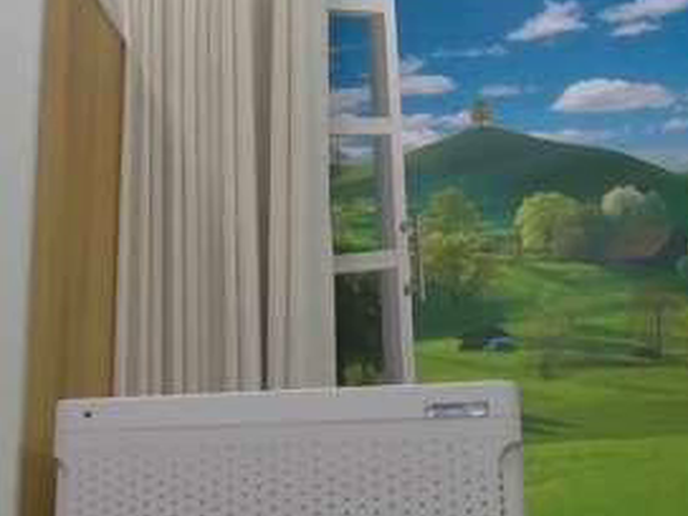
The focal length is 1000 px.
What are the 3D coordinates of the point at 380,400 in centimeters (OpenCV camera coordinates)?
(4.1, 16.6, 114.6)

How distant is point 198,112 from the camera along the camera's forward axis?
1.734 metres

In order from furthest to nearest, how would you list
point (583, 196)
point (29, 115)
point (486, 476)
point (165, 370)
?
1. point (583, 196)
2. point (165, 370)
3. point (29, 115)
4. point (486, 476)

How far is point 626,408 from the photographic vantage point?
63.96 inches

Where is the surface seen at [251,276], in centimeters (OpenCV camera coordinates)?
(-15.2, 3.2, 161.7)

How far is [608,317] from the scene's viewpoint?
66.00 inches

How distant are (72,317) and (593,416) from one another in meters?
0.841

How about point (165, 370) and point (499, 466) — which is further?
point (165, 370)

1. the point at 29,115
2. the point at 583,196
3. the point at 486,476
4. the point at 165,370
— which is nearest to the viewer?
the point at 486,476

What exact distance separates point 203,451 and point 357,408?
0.189m

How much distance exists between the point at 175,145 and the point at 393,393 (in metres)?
0.754

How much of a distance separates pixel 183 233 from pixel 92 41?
344mm

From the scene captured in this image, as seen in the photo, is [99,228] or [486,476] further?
[99,228]

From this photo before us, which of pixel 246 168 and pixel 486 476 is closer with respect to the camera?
pixel 486 476

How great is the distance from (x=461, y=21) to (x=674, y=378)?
744 millimetres

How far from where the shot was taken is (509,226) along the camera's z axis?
68.81 inches

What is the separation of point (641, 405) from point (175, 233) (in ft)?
2.646

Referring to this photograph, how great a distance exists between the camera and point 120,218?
1.673 meters

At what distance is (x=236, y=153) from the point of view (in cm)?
169.7

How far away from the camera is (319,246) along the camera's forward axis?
65.50 inches

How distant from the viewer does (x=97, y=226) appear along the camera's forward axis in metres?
1.576

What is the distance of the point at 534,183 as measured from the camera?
69.56 inches

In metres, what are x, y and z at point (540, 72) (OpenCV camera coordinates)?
(0.342, -0.325, 1.832)
